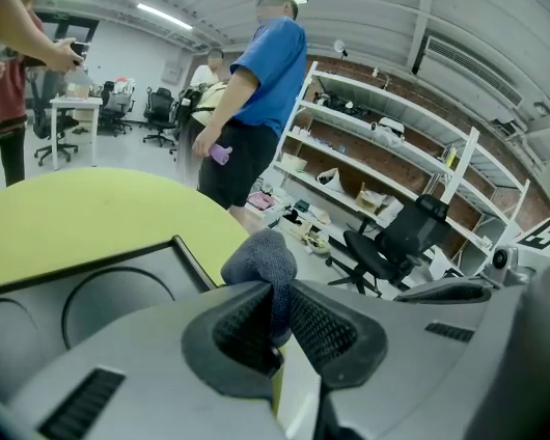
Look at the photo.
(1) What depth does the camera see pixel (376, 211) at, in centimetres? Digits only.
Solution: 173.0
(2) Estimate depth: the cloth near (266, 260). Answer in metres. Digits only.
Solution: 0.104
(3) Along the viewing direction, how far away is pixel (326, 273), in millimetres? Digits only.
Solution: 1563
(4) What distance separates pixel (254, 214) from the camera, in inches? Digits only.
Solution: 48.7
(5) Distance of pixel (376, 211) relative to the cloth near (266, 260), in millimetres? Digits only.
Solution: 2050
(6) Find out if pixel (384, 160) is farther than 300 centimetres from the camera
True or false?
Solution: false
